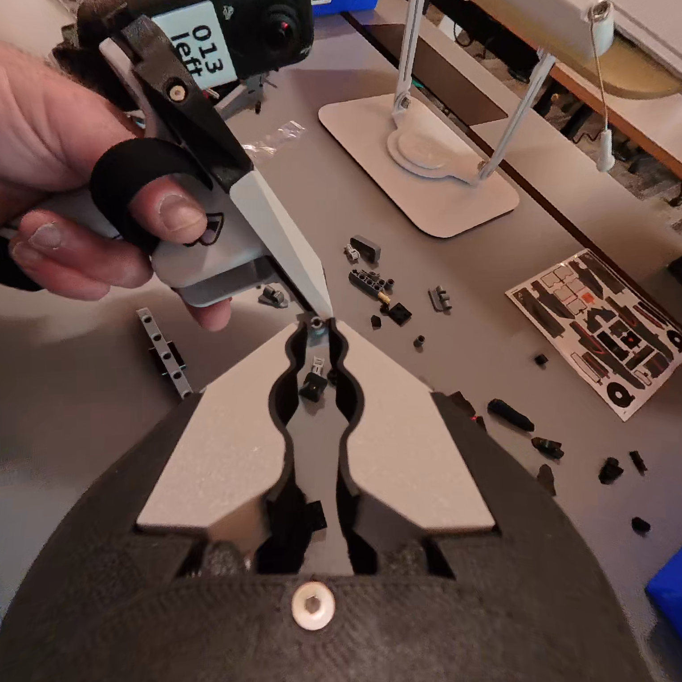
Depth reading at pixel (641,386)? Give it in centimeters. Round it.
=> Around 35 cm.
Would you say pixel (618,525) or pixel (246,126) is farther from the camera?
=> Pixel (246,126).
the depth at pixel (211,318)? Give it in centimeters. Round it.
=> Around 18 cm.
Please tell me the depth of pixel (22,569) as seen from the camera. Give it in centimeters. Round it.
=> Around 17 cm.
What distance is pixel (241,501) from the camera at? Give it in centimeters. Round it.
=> Around 6 cm.
